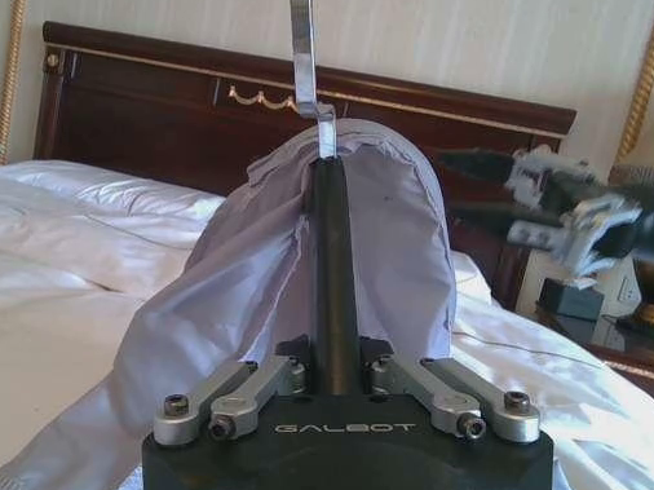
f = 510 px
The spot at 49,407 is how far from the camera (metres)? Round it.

It's about 0.46 metres away.

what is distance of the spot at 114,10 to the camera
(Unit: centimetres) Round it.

194 centimetres.

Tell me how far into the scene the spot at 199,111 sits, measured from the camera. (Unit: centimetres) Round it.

Estimated at 187 centimetres.

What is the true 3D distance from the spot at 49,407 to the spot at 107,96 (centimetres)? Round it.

My estimate is 175 centimetres.

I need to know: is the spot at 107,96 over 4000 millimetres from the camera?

no

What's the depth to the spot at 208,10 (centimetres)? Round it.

The depth is 187 centimetres.

